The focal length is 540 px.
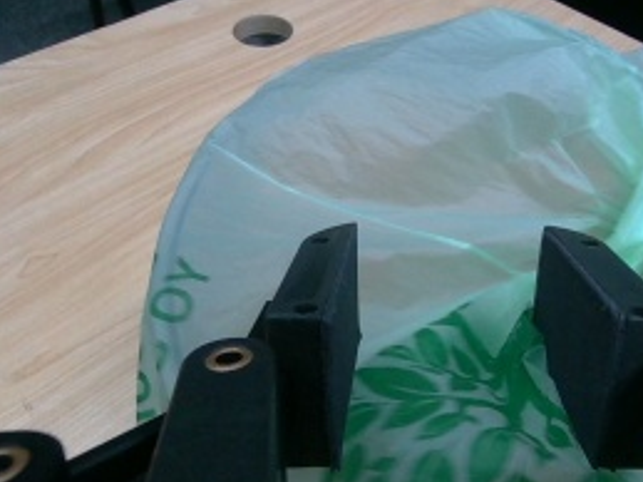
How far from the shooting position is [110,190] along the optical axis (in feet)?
1.16

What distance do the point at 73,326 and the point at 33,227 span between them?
0.08m

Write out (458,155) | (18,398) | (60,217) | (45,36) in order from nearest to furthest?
1. (458,155)
2. (18,398)
3. (60,217)
4. (45,36)

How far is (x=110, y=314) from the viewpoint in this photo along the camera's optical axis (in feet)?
0.98

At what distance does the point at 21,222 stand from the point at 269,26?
0.25 m

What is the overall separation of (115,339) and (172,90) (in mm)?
205

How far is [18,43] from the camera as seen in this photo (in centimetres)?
155.2

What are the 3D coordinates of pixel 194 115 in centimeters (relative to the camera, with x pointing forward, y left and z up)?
(39.9, 8.7, 8.8)

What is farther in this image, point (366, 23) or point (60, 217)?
point (366, 23)

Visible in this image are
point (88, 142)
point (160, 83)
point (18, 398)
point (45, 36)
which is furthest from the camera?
point (45, 36)

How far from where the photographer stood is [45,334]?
0.29 metres

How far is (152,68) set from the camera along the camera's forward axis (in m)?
0.43

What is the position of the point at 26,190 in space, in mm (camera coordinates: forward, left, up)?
(356, 177, 31)

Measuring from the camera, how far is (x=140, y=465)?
7.1 cm

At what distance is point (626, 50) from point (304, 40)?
28.4 cm

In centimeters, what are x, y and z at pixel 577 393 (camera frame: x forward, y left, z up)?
(8.2, -4.1, -2.5)

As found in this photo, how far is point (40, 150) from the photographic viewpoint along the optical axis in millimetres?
378

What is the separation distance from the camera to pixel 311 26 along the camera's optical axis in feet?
1.55

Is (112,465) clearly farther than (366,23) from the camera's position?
No

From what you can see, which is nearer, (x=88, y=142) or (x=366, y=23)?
(x=88, y=142)

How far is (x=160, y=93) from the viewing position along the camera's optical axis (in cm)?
41.5

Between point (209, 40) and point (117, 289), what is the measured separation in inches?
9.55

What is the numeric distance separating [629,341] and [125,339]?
26.2cm
